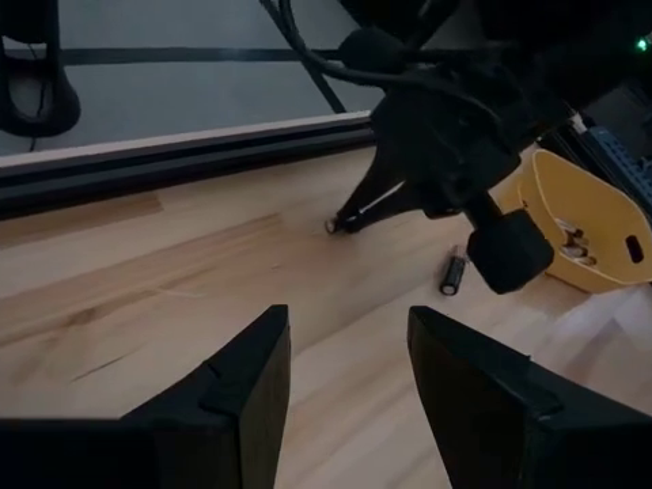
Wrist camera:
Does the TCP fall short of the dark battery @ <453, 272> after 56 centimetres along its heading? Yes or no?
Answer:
no
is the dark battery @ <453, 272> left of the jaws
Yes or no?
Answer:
no
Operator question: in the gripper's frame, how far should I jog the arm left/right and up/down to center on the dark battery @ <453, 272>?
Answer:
right: 10.4 centimetres; down: 8.2 centimetres
